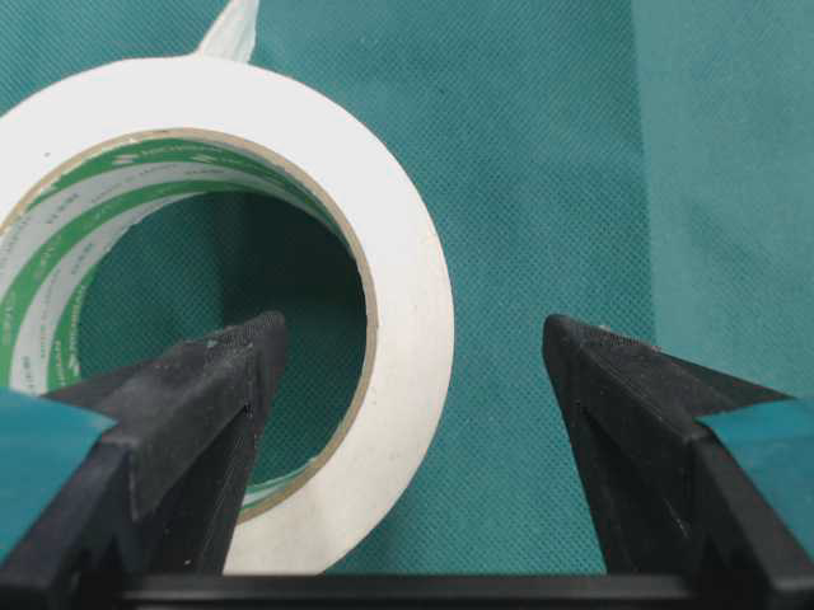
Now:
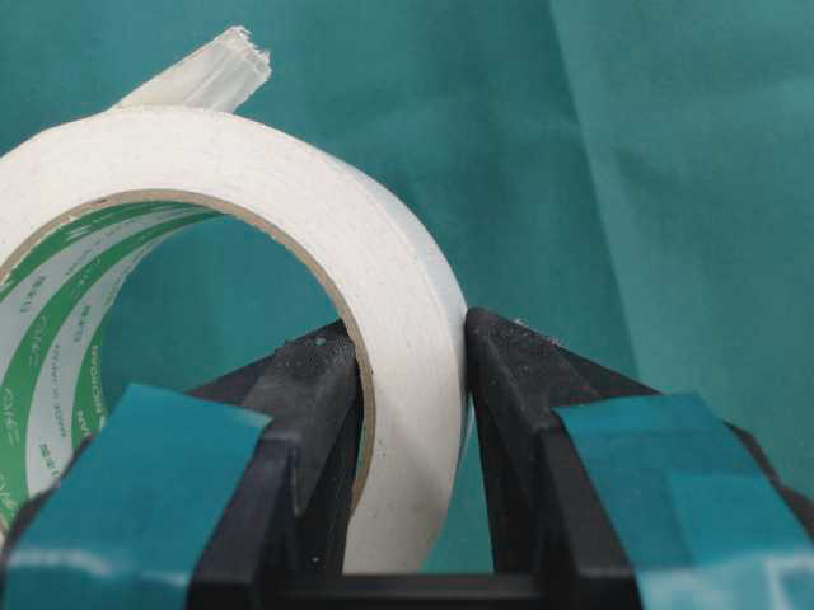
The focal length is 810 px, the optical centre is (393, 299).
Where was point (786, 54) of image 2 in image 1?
out of view
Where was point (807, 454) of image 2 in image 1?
out of view
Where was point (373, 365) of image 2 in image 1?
moved
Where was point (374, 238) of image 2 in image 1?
moved
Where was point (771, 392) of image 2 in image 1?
out of view
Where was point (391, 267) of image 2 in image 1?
moved
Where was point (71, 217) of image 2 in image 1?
moved
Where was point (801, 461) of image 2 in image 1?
out of view
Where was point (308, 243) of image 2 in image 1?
moved
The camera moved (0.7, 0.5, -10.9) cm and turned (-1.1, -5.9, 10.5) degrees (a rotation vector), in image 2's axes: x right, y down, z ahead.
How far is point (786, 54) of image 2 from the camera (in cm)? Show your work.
Match in image 1: out of view, so can't triangulate
Depth ≈ 32.4 cm
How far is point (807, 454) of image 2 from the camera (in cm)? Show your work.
Match in image 1: out of view, so can't triangulate
Depth ≈ 30.7 cm
